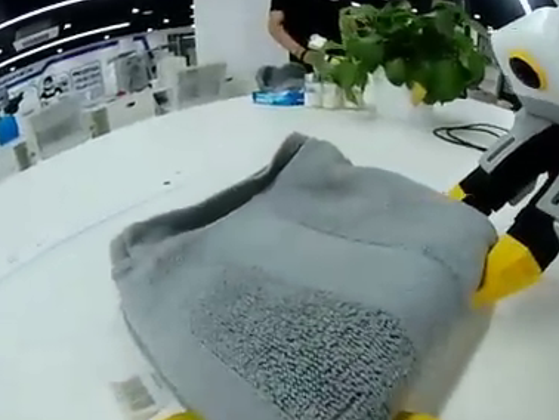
Question: 7 cm — is the folded towel at pixel 295,280 closer than that to the camera? (yes/no)
Answer: No.

Question: Please compare the point at 210,286 and the point at 471,195 and say which is nearer to the camera.
Answer: point at 210,286

Question: Guess how far the point at 429,263 is from the lens. Use cm. Number only.
Answer: 12.1

Question: what depth is the point at 349,286 at
Use cm. Number only.
Answer: 11.4

Question: Give me the range from the camera to the point at 110,142. Use cm. Number only.
Answer: 65.9

Question: Which one is farther, camera-wise: the point at 122,346 or the point at 408,138?
Answer: point at 408,138

